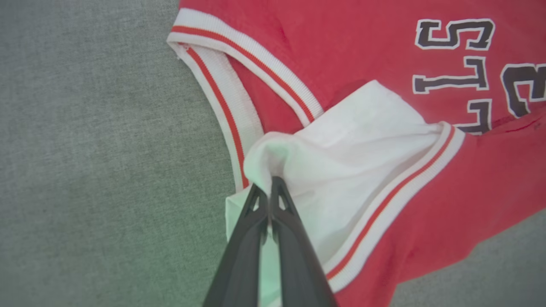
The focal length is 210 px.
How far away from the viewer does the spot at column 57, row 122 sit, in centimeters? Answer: 12.6 centimeters
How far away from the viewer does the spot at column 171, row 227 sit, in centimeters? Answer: 12.6 centimeters
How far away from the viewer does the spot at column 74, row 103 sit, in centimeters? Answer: 12.8 centimeters
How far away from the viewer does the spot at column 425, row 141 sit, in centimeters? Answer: 13.0 centimeters
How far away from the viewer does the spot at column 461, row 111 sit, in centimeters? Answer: 14.6 centimeters
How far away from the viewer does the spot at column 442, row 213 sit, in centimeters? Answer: 13.5 centimeters
